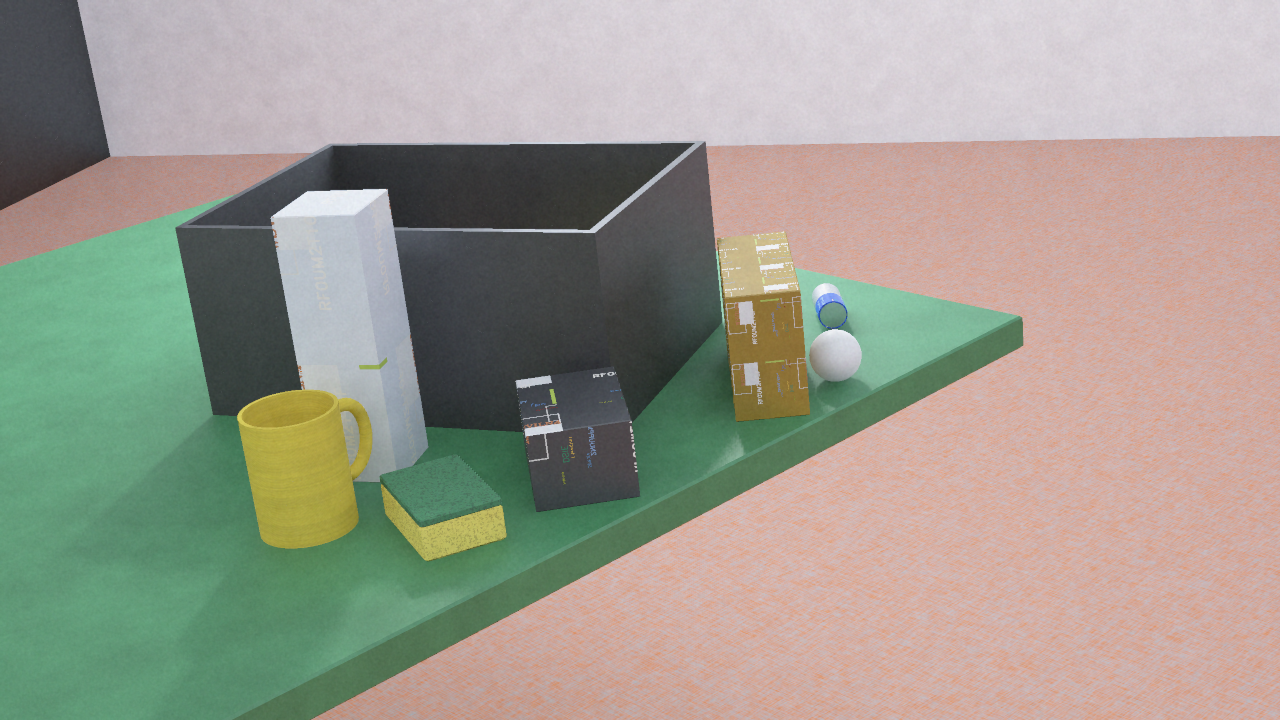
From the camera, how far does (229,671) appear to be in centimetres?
119.0

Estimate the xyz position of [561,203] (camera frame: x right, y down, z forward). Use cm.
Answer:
(-7.2, -14.3, 170.5)

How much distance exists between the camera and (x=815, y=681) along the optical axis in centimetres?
246.3

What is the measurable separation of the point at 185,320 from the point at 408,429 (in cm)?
50.2

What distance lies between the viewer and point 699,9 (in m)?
4.971

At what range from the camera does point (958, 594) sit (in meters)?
2.640

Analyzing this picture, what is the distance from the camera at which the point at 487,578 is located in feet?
4.176

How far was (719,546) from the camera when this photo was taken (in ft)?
9.374

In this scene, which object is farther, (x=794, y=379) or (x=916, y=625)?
(x=916, y=625)

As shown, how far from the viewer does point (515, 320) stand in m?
1.470

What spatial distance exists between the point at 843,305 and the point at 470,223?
362 millimetres

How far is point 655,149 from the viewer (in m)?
1.651

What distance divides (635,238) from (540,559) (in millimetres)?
316

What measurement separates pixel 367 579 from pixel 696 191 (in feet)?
1.657

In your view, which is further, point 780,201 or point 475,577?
point 780,201

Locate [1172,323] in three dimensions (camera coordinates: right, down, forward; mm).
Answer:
(1006, -69, 3522)
